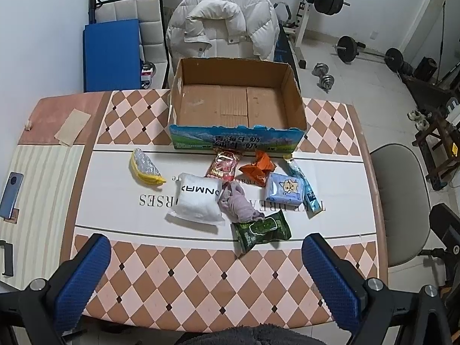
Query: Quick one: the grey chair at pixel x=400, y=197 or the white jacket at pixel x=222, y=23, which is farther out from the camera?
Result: The white jacket.
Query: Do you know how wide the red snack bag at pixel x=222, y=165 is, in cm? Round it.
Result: 5 cm.
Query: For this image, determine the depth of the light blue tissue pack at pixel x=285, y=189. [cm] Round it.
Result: 46 cm.
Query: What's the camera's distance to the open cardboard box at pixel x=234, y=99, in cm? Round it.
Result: 59 cm.
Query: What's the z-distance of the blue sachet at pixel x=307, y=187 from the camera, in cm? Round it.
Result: 46 cm.
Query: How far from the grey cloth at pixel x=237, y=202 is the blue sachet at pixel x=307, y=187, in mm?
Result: 164 mm.
